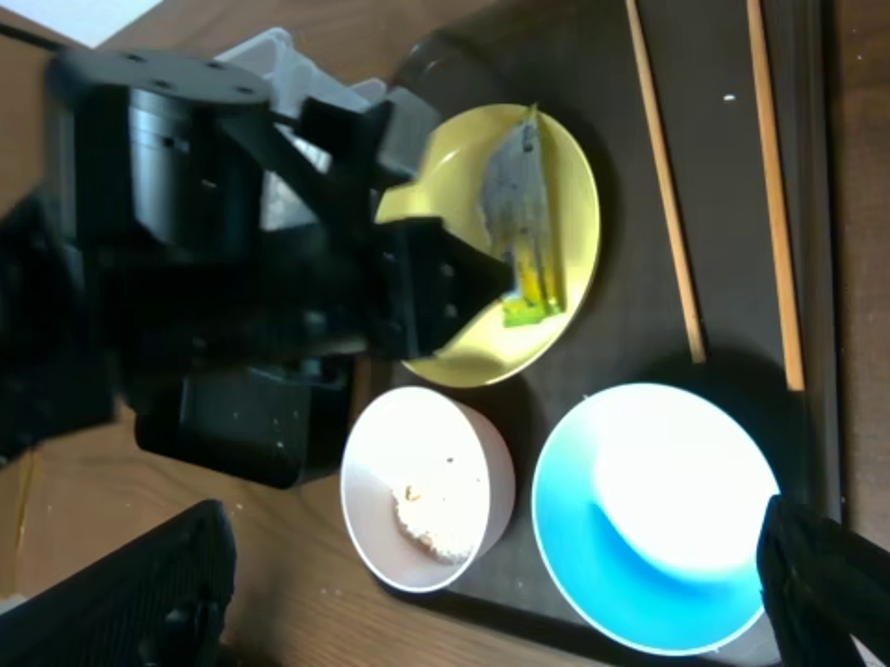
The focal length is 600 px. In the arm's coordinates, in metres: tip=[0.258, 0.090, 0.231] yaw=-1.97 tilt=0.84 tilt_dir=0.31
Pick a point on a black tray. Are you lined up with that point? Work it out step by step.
Black tray: at (540, 52)
Spot straight below the gripper: (766, 479)
Error right in the image ≈ -0.124 m
Error up in the image ≈ 0.267 m
Image right, in the arm's axes = (cos(yaw), sin(yaw)) = (cos(-1.97), sin(-1.97)) = (-0.389, -0.921)
Image up, in the arm's axes = (-sin(yaw), cos(yaw)) = (0.921, -0.389)
Move = error right * image right + error up * image up = -0.124 * (-0.389, -0.921) + 0.267 * (0.921, -0.389) = (0.294, 0.010) m
Goal = tip + move = (0.258, 0.090) + (0.294, 0.010) = (0.552, 0.100) m
Length of the move = sqrt(0.294^2 + 0.010^2) = 0.294 m
Lined up (within 0.02 m)? 0.294 >= 0.02, so no
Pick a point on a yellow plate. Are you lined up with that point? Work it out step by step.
Yellow plate: at (492, 351)
Spot straight below the gripper: (766, 479)
Error right in the image ≈ -0.166 m
Error up in the image ≈ 0.072 m
Image right, in the arm's axes = (cos(yaw), sin(yaw)) = (cos(-1.97), sin(-1.97)) = (-0.389, -0.921)
Image up, in the arm's axes = (-sin(yaw), cos(yaw)) = (0.921, -0.389)
Move = error right * image right + error up * image up = -0.166 * (-0.389, -0.921) + 0.072 * (0.921, -0.389) = (0.131, 0.125) m
Goal = tip + move = (0.258, 0.090) + (0.131, 0.125) = (0.389, 0.215) m
Length of the move = sqrt(0.131^2 + 0.125^2) = 0.181 m
Lined up (within 0.02 m)? 0.181 >= 0.02, so no
